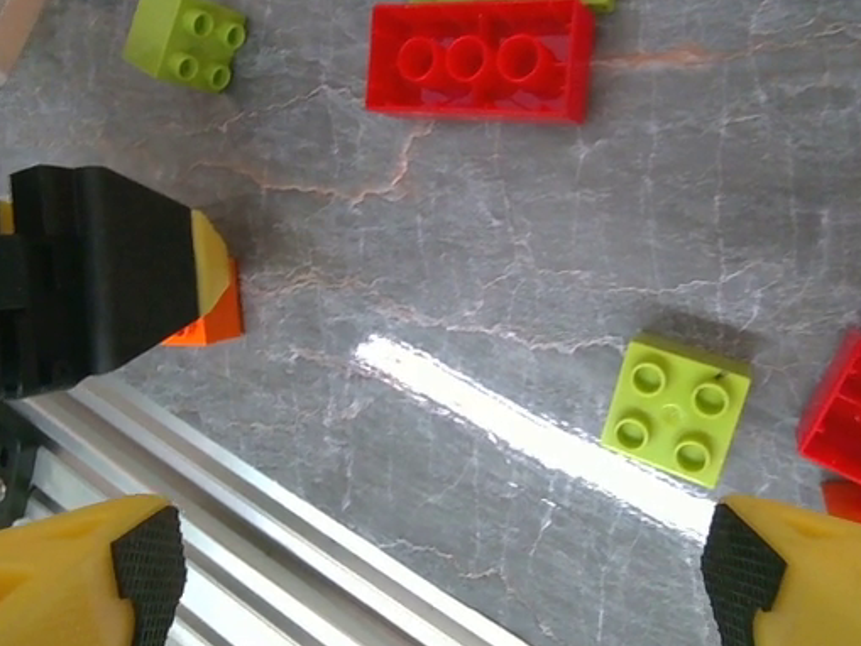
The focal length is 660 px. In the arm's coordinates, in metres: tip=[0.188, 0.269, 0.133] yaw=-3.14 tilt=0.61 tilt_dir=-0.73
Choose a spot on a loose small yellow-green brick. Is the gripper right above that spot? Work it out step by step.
Loose small yellow-green brick: at (675, 410)
Where the gripper would land: (608, 386)
Error right in the picture ≈ 0.018 m
Error up in the picture ≈ -0.005 m
Picture right, in the arm's axes = (cos(yaw), sin(yaw)) = (cos(-3.14), sin(-3.14)) = (-1.000, -0.002)
Picture up, in the arm's axes = (-sin(yaw), cos(yaw)) = (0.002, -1.000)
Move = error right × picture right + error up × picture up = 0.018 × (-1.000, -0.002) + (-0.005) × (0.002, -1.000) = (-0.018, 0.005) m
Target = tip + move = (0.188, 0.269) + (-0.018, 0.005) = (0.170, 0.274) m
Distance to move = √((-0.018)² + 0.005²) = 0.019 m
Lined up (within 0.02 m)? 0.019 < 0.02, so yes
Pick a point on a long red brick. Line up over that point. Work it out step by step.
Long red brick: at (479, 58)
Where the gripper would land: (608, 386)
Error right in the picture ≈ -0.039 m
Error up in the picture ≈ 0.093 m
Picture right, in the arm's axes = (cos(yaw), sin(yaw)) = (cos(-3.14), sin(-3.14)) = (-1.000, -0.002)
Picture up, in the arm's axes = (-sin(yaw), cos(yaw)) = (0.002, -1.000)
Move = error right × picture right + error up × picture up = -0.039 × (-1.000, -0.002) + 0.093 × (0.002, -1.000) = (0.039, -0.093) m
Target = tip + move = (0.188, 0.269) + (0.039, -0.093) = (0.227, 0.176) m
Distance to move = √(0.039² + (-0.093)²) = 0.101 m
Lined up already (within 0.02 m)? 0.101 ≥ 0.02, so no
